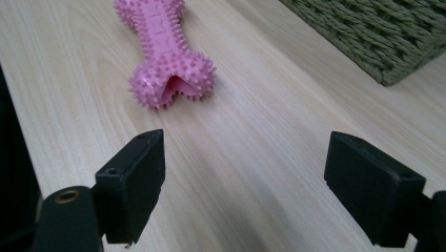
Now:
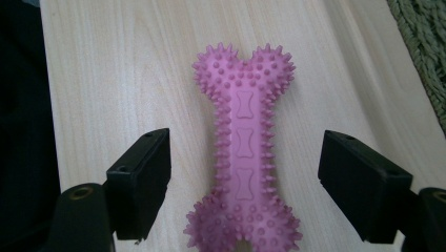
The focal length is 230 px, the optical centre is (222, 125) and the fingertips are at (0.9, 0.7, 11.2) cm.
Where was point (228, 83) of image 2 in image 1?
[139, 3]
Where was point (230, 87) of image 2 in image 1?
[141, 4]
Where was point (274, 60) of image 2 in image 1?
out of view
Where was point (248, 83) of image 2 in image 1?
[153, 0]
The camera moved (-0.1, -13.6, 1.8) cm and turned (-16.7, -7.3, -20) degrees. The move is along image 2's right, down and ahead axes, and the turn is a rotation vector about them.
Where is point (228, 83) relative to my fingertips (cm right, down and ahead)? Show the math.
Match in image 1: (139, 3)
Lens distortion: small
Corrected for the turn = (139, 3) rotated by (16.7, 7.3, 20) degrees = (223, -118)
Parallax in y = -118 - 83 = -201 px
Pixels from centre = -118 - 125 = -243 px
Depth = (focal length * move down - pixels from centre * move ahead) / parallax = (230 * (-13.6) - (-243) * 1.8) / (-201) = (-3128 - (-437.4)) / (-201) = -2690.6 / (-201) = 13.4 cm
Right of the camera = (x - centre x) * depth / focal length = (228 - 222) * 13.4 / 230 = 0.3 cm
Down from the camera = (y - centre y) * depth / focal length = (83 - 125) * 13.4 / 230 = -2.4 cm
From the fingertips = (right, down, depth) - fingertips = (0.3, -2.4, 13.4) - (0.9, 0.7, 11.2) = (-0.6, -3.1, 2.2) cm
Between the fingers? no
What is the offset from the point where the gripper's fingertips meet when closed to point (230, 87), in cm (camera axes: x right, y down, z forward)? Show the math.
Match in image 1: (141, 4)
Lens distortion: small
Corrected for the turn = (141, 4) rotated by (16.7, 7.3, 20) degrees = (225, -116)
Parallax in y = -116 - 87 = -203 px
Pixels from centre = -116 - 125 = -241 px
Depth = (focal length * move down - pixels from centre * move ahead) / parallax = (230 * (-13.6) - (-241) * 1.8) / (-203) = (-3128 - (-433.8)) / (-203) = -2694.2 / (-203) = 13.3 cm
Right of the camera = (x - centre x) * depth / focal length = (230 - 222) * 13.3 / 230 = 0.5 cm
Down from the camera = (y - centre y) * depth / focal length = (87 - 125) * 13.3 / 230 = -2.2 cm
From the fingertips = (right, down, depth) - fingertips = (0.5, -2.2, 13.3) - (0.9, 0.7, 11.2) = (-0.4, -2.9, 2.1) cm
Between the fingers? no
